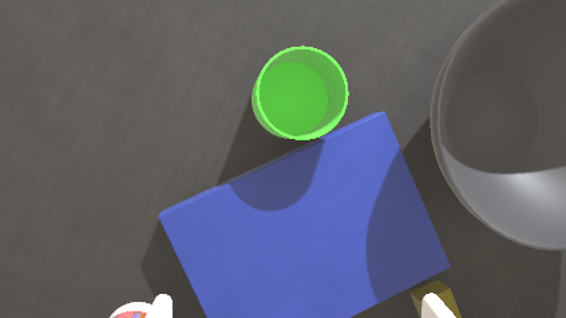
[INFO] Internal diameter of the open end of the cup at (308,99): 0.056 m
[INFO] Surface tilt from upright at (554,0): 22 deg
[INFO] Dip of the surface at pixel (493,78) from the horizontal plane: 2 deg
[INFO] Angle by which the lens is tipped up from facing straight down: 9 deg
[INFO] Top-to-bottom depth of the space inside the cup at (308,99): 0.047 m
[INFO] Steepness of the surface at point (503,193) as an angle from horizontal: 51 deg
